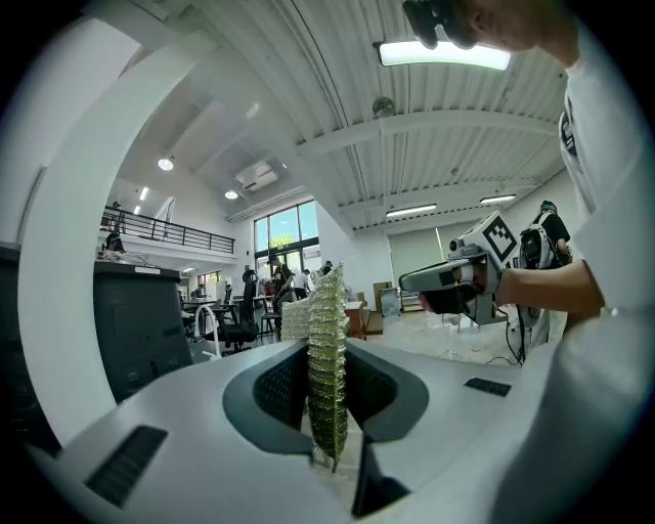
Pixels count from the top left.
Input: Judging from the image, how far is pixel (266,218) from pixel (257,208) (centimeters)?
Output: 59.5
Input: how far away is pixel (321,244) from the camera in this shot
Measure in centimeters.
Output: 541.6
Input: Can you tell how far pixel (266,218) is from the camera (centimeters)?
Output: 643.9
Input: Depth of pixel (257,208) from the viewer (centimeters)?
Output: 613.7
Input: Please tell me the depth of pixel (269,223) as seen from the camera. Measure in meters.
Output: 6.363
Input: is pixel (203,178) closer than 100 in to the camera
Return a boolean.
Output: False
